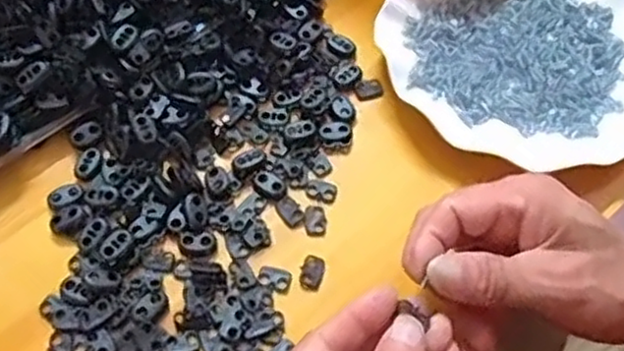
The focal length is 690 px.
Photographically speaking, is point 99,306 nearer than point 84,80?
Yes

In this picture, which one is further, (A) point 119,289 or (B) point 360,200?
(B) point 360,200

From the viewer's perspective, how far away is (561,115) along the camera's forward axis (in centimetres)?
44.0

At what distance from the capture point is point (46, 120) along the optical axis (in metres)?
0.410

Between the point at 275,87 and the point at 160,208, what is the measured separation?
0.110 meters

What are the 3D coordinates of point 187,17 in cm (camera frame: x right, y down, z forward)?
(-8.3, -10.5, 44.7)

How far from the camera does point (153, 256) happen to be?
0.389 meters

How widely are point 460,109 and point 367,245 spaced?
0.107m

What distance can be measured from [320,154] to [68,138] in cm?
15.9

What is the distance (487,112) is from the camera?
439mm

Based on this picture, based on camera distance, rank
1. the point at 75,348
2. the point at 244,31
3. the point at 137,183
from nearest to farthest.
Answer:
the point at 75,348
the point at 137,183
the point at 244,31

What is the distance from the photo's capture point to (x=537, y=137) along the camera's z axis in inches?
17.01

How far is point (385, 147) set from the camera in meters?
0.431

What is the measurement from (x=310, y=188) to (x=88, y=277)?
137 millimetres

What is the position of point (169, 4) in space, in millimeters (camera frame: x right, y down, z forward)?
(-94, -113, 444)

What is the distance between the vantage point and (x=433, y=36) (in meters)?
0.458

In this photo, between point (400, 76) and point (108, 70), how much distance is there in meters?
0.184

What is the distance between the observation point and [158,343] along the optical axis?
1.193 feet

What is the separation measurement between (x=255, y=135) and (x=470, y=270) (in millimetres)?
166

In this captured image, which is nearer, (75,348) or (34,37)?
(75,348)

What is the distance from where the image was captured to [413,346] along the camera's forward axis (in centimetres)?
31.4

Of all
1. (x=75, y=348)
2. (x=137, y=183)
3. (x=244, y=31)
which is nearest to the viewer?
(x=75, y=348)

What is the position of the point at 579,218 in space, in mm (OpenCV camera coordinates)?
(122, 19, 325)
